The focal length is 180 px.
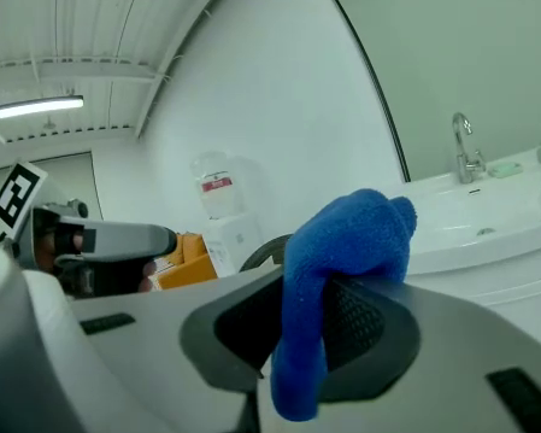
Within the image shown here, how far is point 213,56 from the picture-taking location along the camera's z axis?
123.3cm

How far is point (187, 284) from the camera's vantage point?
158.0cm

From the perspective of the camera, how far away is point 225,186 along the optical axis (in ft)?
4.149

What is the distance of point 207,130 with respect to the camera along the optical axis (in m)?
1.560

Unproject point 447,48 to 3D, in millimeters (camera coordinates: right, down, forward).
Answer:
(808, -750, 360)

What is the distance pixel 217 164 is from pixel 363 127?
966mm

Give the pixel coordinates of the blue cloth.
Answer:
(340, 269)

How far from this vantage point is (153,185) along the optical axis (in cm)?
332.0

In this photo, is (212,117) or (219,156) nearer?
(219,156)

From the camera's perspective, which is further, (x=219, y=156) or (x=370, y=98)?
(x=219, y=156)

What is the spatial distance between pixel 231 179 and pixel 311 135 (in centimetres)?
68.0

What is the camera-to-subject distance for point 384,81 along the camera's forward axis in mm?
634

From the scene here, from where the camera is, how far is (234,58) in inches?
42.96

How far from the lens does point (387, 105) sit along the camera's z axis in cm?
67.5

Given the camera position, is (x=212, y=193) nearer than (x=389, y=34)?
No

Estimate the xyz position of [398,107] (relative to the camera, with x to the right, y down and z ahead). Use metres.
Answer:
(0.621, -0.517, 0.646)

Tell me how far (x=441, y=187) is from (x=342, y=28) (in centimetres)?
91.0

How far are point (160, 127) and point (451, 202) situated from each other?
3248 millimetres
